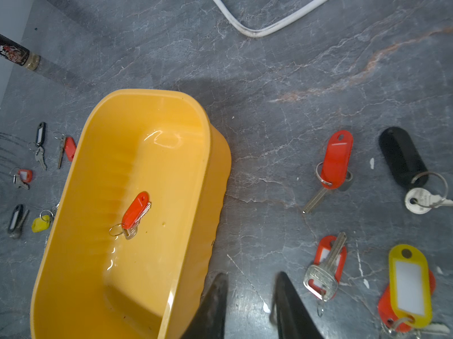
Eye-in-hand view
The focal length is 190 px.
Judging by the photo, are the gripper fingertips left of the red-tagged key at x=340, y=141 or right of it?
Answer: left
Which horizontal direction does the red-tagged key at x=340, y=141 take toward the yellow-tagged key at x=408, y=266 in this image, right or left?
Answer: right
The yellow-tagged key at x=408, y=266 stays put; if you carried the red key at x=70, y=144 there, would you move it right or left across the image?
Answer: right
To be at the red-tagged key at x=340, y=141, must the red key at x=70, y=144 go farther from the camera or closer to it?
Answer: closer
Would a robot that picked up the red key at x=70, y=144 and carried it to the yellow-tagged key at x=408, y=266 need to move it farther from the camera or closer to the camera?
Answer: closer
